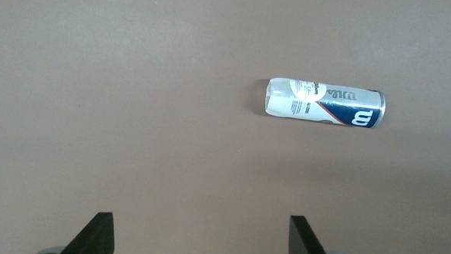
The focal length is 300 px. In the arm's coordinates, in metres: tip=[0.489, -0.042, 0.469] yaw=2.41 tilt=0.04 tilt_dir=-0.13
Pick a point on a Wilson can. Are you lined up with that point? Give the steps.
Wilson can: at (299, 99)
Spot straight below the gripper: (223, 123)
Gap right in the picture: about 0.142 m
Gap up in the picture: about 0.051 m
Picture right, in the arm's axes = (cos(yaw), sin(yaw)) = (cos(2.41), sin(2.41)) = (-0.744, 0.668)
Picture up, in the arm's axes = (-sin(yaw), cos(yaw)) = (-0.668, -0.744)
Move = gap right * picture right + gap up * picture up = 0.142 * (-0.744, 0.668) + 0.051 * (-0.668, -0.744) = (-0.140, 0.057) m
New position = tip + move = (0.489, -0.042) + (-0.140, 0.057) = (0.349, 0.015) m
Distance to move = sqrt((-0.140)^2 + 0.057^2) = 0.151 m
Lined up (within 0.02 m)? 0.151 >= 0.02, so no
